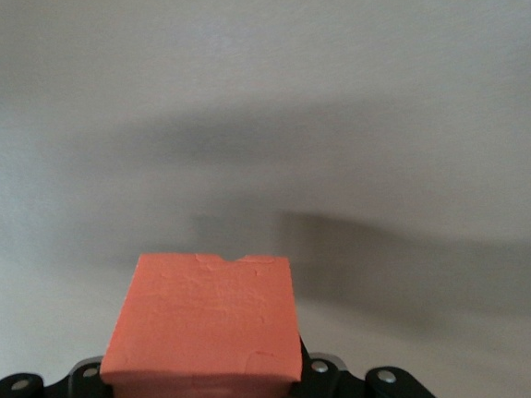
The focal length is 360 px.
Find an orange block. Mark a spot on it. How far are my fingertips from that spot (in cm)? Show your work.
Where the fingertips would meet: pixel (214, 333), depth ≈ 16.4 cm
Orange block: pixel (203, 347), depth ≈ 10.9 cm
Ahead = object depth - fingertip depth = 10.9 - 16.4 = -5.5 cm
Right of the fingertips ≈ 0.0 cm
Down from the fingertips ≈ -1.6 cm
Distance = sqrt(ahead^2 + right^2 + down^2) = sqrt((-5.5)^2 + 0.0^2 + (-1.6)^2) = 5.7 cm
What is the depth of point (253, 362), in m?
0.10
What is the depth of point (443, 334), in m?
0.20
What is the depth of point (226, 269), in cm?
14.4
